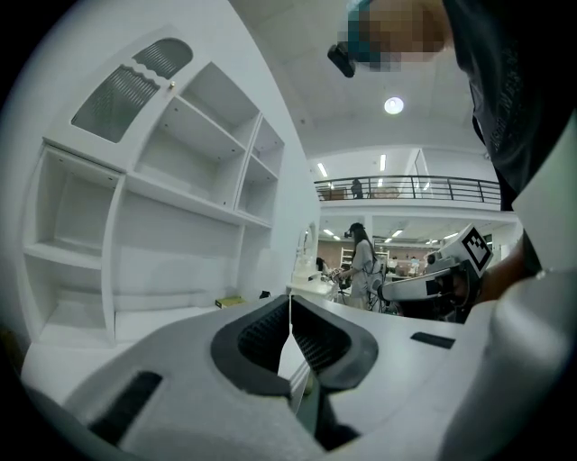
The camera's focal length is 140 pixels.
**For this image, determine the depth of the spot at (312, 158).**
497.7cm

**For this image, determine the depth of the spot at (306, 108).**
353.6cm

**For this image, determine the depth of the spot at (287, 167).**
141.9cm

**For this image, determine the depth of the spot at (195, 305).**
58.5cm

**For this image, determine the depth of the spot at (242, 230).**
89.7cm

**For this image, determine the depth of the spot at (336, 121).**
369.1cm

